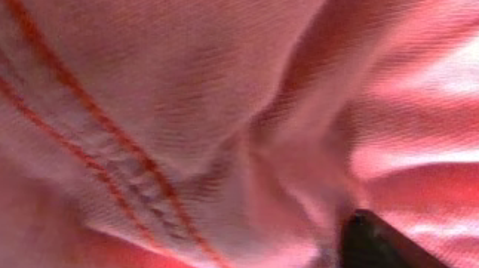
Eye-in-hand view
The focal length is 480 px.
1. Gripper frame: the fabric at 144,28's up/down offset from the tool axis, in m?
0.045 metres up
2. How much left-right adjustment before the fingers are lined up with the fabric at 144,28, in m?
0.008 metres left
